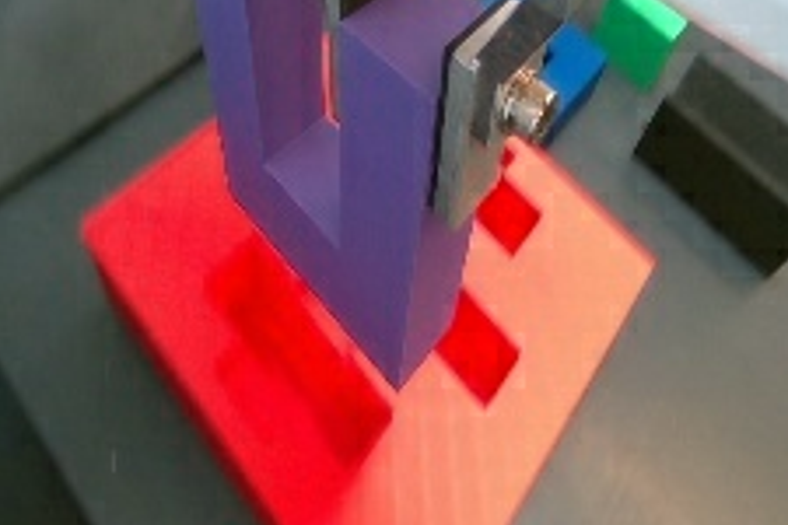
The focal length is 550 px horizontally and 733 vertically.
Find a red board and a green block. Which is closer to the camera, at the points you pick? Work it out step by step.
Red board: pixel (390, 505), depth ≈ 24.4 cm
Green block: pixel (639, 36), depth ≈ 45.7 cm
Comparison: 24.4 < 45.7
Answer: red board
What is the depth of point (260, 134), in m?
0.190
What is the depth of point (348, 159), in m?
0.153
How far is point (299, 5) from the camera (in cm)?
17.7
